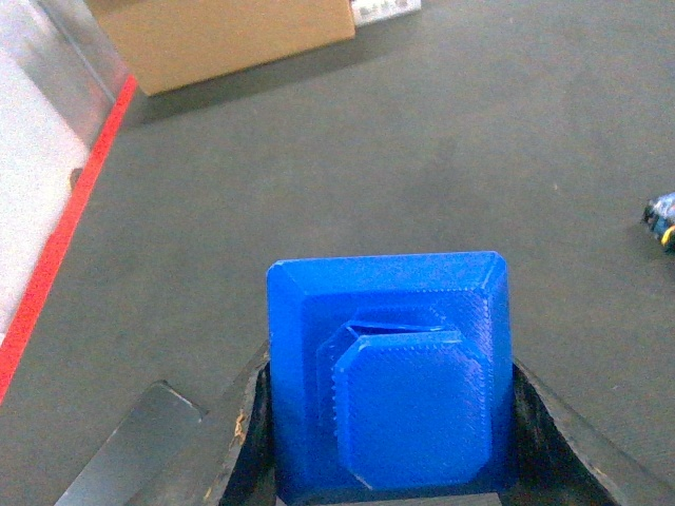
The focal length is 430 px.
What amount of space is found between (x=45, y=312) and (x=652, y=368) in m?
0.679

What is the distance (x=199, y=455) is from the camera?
0.212 ft

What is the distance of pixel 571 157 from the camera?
0.511m

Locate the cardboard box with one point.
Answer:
[216, 36]

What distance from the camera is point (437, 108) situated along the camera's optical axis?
64.1 centimetres

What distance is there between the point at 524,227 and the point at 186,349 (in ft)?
1.281

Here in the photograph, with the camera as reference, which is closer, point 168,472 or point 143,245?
point 168,472

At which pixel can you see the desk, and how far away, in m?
(443, 138), 0.593 m

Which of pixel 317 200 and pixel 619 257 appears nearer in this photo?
pixel 619 257

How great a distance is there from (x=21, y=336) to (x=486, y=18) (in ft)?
2.967

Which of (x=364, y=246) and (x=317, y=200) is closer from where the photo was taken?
(x=364, y=246)

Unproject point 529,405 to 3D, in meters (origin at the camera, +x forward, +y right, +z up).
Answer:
(0.076, 0.033, -0.026)

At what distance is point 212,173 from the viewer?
26.47 inches

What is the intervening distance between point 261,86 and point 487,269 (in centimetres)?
83.7

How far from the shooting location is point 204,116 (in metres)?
0.798

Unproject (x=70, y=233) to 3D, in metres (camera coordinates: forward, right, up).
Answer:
(0.661, -0.435, 0.044)

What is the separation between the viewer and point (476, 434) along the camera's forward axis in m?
0.075

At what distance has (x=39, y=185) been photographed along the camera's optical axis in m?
0.685

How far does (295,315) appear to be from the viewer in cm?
7.5
